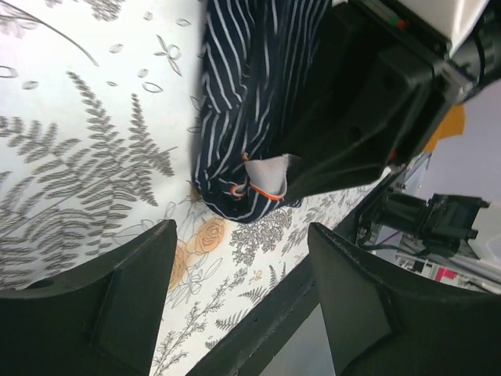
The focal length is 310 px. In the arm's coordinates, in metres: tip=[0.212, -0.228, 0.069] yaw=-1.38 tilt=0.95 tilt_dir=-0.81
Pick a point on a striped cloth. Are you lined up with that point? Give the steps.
Striped cloth: at (261, 42)
Spot straight below the gripper: (174, 197)
Error right in the image ≈ 0.051 m
Error up in the image ≈ 0.084 m
Image right, in the arm's axes = (cos(yaw), sin(yaw)) = (cos(-1.38), sin(-1.38)) = (0.190, -0.982)
Image up, in the arm's axes = (-sin(yaw), cos(yaw)) = (0.982, 0.190)
Move = error right × image right + error up × image up = 0.051 × (0.190, -0.982) + 0.084 × (0.982, 0.190) = (0.092, -0.034) m
New position = tip + move = (0.212, -0.228) + (0.092, -0.034) = (0.304, -0.262) m
Distance to move = √(0.092² + (-0.034)²) = 0.098 m
Lined up (within 0.02 m)? 0.098 ≥ 0.02, so no
